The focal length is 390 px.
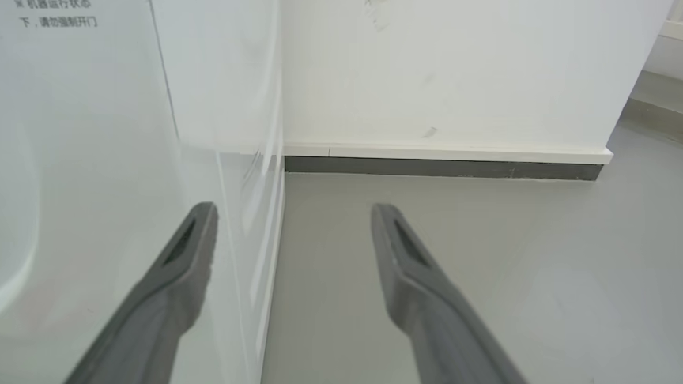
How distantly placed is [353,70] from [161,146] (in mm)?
652

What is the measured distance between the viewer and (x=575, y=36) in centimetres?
73.7

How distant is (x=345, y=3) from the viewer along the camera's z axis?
700 millimetres

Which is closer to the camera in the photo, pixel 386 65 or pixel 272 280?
pixel 272 280

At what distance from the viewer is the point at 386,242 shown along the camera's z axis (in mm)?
99

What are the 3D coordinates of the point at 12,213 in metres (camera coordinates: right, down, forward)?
(-0.198, 0.013, 0.206)

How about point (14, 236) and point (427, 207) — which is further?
point (427, 207)

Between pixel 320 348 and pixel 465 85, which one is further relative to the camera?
pixel 465 85

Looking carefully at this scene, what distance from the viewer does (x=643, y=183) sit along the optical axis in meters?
0.921

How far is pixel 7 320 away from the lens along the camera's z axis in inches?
9.42

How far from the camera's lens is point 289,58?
754 mm

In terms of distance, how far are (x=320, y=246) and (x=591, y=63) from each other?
603 mm

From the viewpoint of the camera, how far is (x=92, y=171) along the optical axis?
16.9 cm

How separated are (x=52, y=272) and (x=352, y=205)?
63.3 centimetres

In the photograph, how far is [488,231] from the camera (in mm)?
773

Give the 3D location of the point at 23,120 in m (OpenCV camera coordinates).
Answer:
(-0.139, -0.032, 0.151)

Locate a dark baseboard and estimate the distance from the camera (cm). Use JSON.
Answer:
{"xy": [440, 166], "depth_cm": 88.6}
